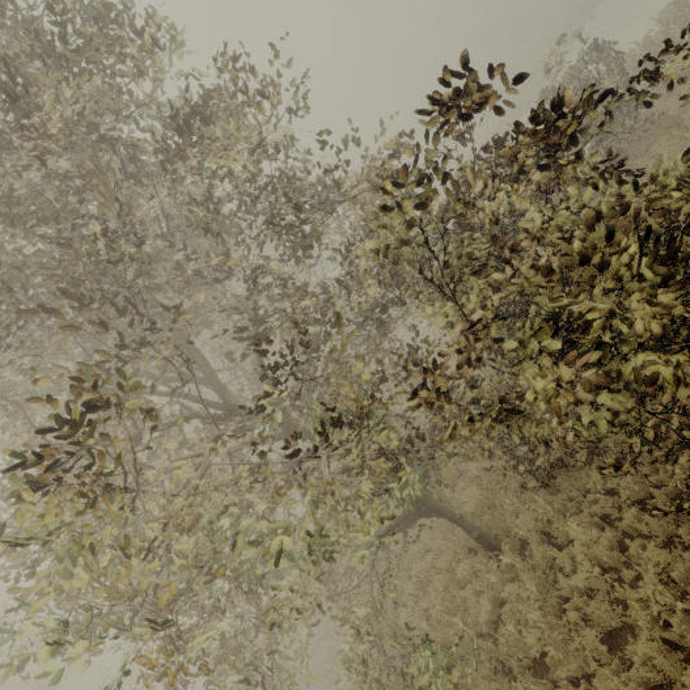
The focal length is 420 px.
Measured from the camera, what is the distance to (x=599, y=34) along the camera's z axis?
109ft

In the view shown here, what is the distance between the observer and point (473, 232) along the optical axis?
5120 millimetres

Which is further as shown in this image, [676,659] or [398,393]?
[676,659]

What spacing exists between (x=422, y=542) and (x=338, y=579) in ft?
13.9

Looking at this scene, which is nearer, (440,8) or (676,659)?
(676,659)

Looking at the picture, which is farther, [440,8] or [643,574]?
[440,8]

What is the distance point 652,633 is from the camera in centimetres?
506

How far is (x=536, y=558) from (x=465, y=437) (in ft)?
9.13

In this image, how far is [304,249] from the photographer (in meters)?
5.96

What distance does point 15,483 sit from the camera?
2.95 meters

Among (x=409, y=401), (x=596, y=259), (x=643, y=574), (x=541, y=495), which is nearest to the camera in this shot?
(x=596, y=259)

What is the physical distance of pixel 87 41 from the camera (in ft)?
16.6

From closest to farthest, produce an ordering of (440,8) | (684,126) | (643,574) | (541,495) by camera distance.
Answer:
(643,574)
(541,495)
(684,126)
(440,8)

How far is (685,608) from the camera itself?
5287 millimetres

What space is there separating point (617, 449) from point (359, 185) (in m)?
6.51

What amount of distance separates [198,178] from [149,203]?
4.85 meters

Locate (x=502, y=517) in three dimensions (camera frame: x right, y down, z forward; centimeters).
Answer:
(359, 395, 921)

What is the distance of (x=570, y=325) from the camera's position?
2907 millimetres

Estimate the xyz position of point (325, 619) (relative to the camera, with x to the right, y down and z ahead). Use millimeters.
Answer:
(-670, 9855, 14620)

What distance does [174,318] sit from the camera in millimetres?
4687

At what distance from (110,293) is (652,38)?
21359 mm
